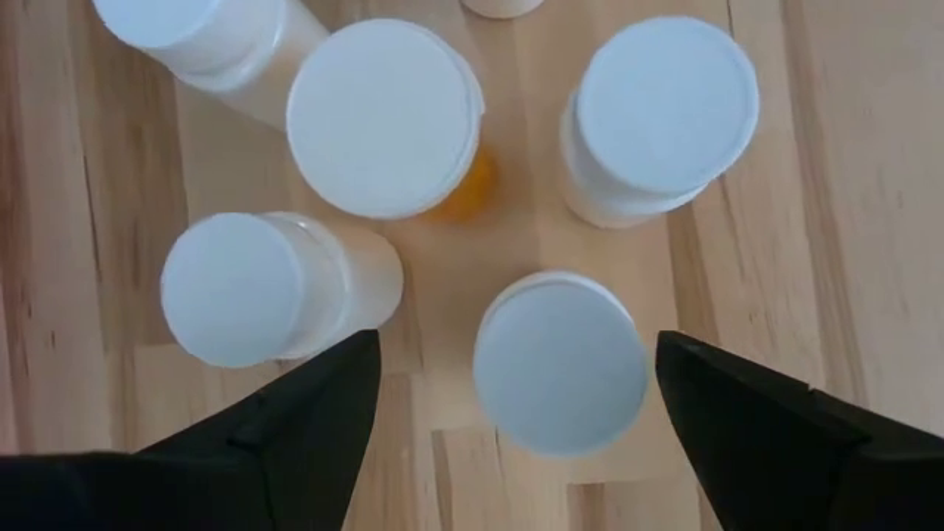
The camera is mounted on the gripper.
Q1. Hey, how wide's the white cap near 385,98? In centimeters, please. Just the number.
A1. 4.5

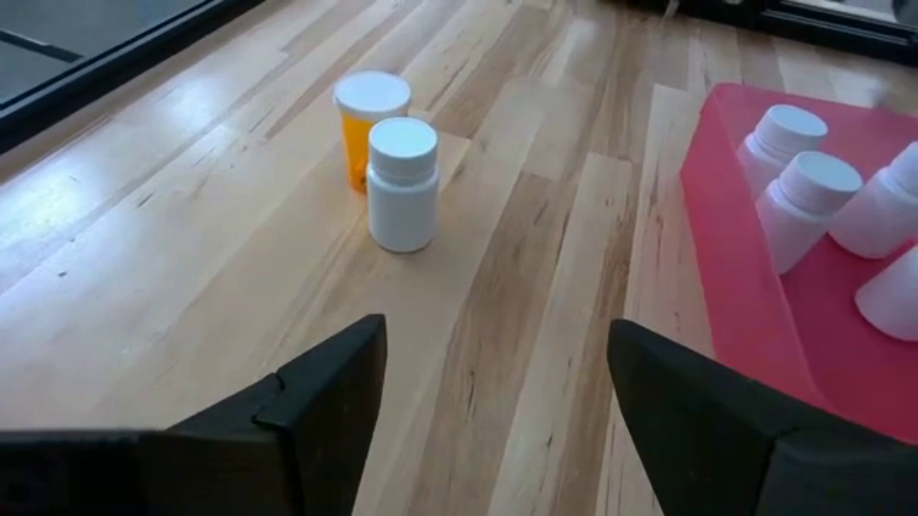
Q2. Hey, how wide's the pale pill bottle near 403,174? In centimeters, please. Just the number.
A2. 3.8

